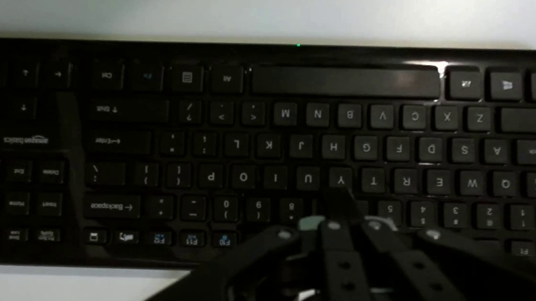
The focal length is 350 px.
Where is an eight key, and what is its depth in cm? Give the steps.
Position in the image: (292, 210)
Endpoints: (279, 210), (303, 210)
Size in pixels = 303 - 279 = 24 px
Actual size ≈ 1.4 cm
Distance from the camera = focal length * actual size / size in pixels = 350 * 1.4 / 24 = 20.4 cm
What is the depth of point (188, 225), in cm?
20.8
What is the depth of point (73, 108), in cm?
21.2
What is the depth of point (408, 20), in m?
0.224
